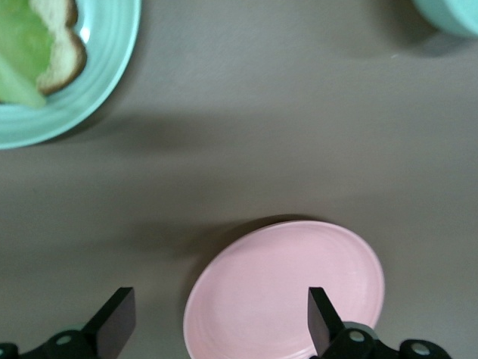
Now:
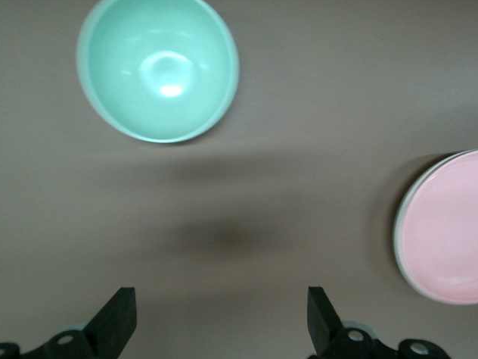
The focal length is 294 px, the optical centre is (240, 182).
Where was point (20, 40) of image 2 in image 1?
out of view
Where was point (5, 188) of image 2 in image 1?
[220, 96]
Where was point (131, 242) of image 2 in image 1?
[353, 177]
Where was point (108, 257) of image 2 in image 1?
[325, 195]
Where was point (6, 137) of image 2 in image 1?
[234, 19]
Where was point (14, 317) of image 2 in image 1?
[205, 269]
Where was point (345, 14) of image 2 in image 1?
out of view
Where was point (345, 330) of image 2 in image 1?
on the gripper
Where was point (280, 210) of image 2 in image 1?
out of view
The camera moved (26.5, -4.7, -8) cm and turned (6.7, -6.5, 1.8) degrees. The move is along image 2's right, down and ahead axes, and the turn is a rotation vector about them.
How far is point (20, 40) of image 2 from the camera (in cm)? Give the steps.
Same point in image 1: out of view, so can't triangulate
Depth by eye ≈ 29.4 cm
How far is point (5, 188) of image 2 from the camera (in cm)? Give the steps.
Same point in image 1: (220, 96)
Lens distortion: small
With the camera's turn undone = (220, 96) rotated by (-6.7, 6.5, -1.8) degrees = (251, 133)
Disparity in x = 251 - 5 = 246 px
Pixels from centre = 251 - 240 = 11 px
Depth = (focal length · move right - pixels from centre · move ahead) / disparity = (294 · 26.5 - 11 · (-8)) / 246 = (7791 - (-88)) / 246 = 7879 / 246 = 32.0 cm
